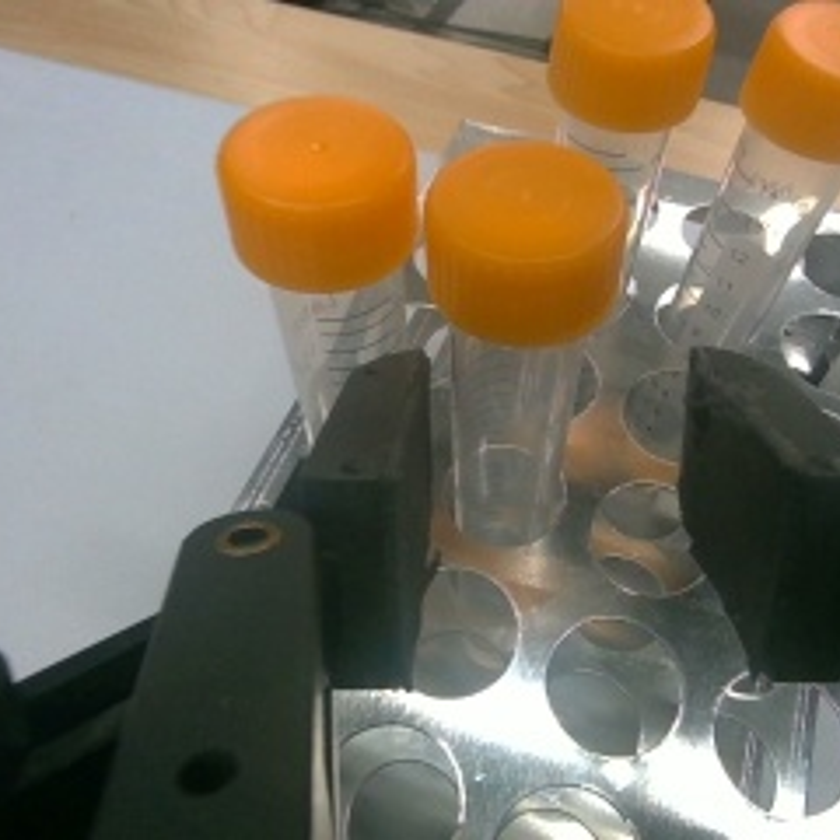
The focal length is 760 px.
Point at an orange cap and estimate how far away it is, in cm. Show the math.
Location: (316, 166)
Edges: (313, 98), (323, 290)
Apparent span = √((323 - 313)² + (290 - 98)²) = 192 px
Actual span ≈ 2.1 cm
Depth = focal length · actual span / apparent span = 760 · 2.1 / 192 = 8.3 cm
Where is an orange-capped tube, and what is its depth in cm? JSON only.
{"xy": [526, 211], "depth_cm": 7.5}
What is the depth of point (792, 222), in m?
0.112
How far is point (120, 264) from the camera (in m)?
0.242
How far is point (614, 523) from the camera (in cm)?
11.8
